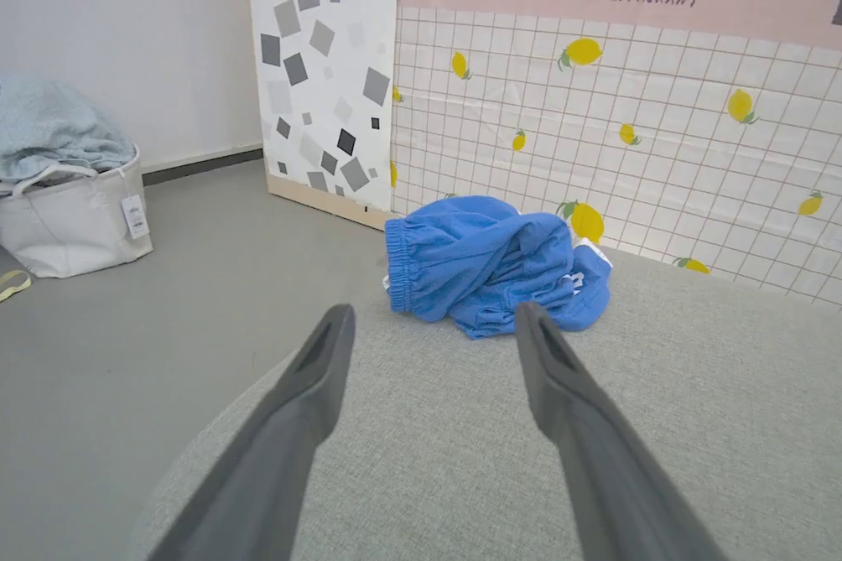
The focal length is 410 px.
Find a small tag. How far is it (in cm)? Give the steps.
Position in the image: (130, 204)
Edges: (129, 196), (140, 236)
Size in pixels = sqrt((140 - 129)^2 + (236 - 196)^2) = 41 px
True size ≈ 10.8 cm
Distance from the camera = focal length * true size / size in pixels = 410 * 10.8 / 41 = 108.0 cm
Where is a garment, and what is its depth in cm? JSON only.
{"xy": [484, 258], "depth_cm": 30.7}
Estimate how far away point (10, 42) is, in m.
1.090
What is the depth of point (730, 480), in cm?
22.6
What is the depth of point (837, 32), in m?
0.631
